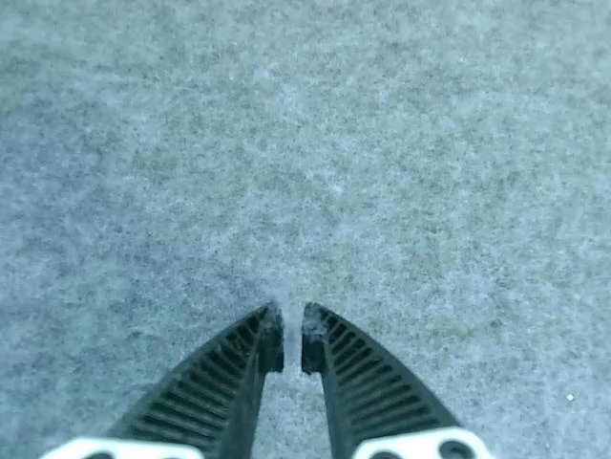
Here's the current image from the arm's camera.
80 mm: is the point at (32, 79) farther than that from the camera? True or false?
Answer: true
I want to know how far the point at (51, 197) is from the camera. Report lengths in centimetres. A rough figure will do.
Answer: Depth: 16 cm.
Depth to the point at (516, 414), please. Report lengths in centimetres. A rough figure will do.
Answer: About 15 cm from the camera.
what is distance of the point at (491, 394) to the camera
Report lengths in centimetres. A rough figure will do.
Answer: It's roughly 15 cm from the lens.
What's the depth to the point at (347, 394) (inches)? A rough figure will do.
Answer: It's 4 in away.
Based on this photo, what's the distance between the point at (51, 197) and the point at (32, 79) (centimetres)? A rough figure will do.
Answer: It's about 5 cm.
